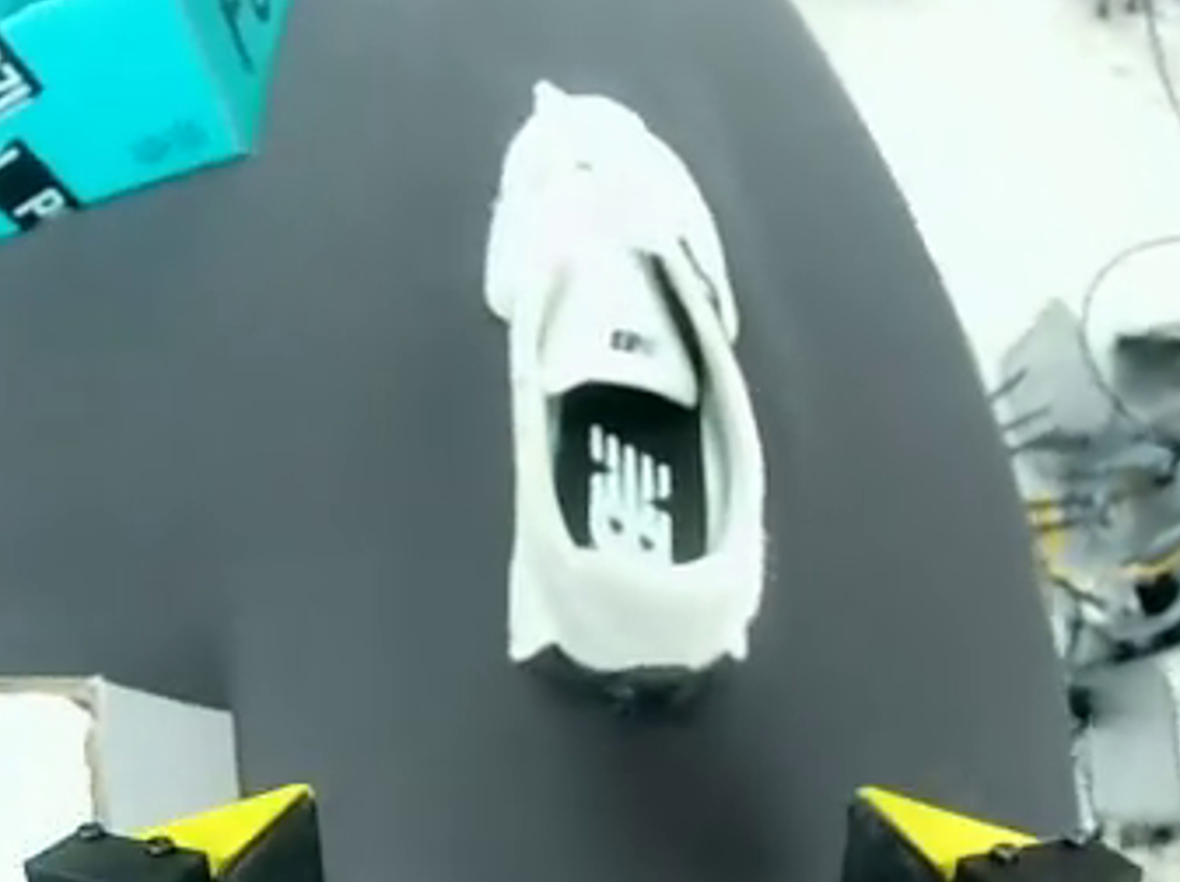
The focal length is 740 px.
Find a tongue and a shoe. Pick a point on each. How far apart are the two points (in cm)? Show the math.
Tongue: pixel (607, 337), depth ≈ 24.8 cm
Shoe: pixel (639, 537), depth ≈ 26.6 cm
Gap across the image ≈ 7.0 cm
Depth gap = 26.6 - 24.8 = 1.8 cm
Distance = √(gap across the image² + depth gap²) = √(7.0² + 1.8²) = 7.2 cm
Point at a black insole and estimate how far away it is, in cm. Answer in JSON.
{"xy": [632, 449], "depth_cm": 28.1}
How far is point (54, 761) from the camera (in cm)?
17.8
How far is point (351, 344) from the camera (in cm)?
33.9
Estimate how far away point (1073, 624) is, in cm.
95.2
